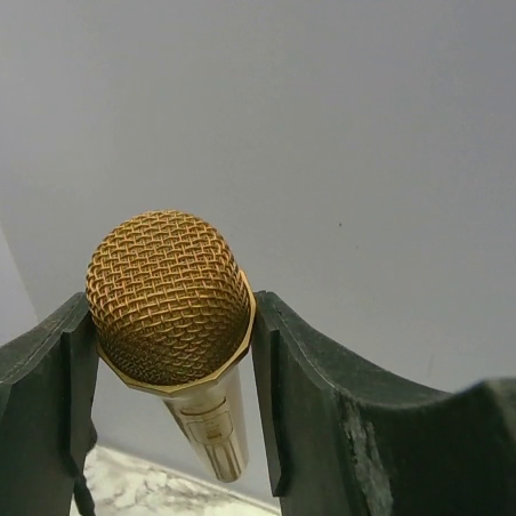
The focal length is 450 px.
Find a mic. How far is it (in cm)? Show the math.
Position in the image: (168, 292)
Endpoints: (138, 389), (248, 284)
Apparent size = √((248 − 138)² + (389 − 284)²) = 152 px
Actual size ≈ 3.8 cm
Distance = focal length × actual size / apparent size = 450 × 3.8 / 152 = 11.2 cm
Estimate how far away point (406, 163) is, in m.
0.42
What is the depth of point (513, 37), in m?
0.35
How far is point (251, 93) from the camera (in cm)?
46.9
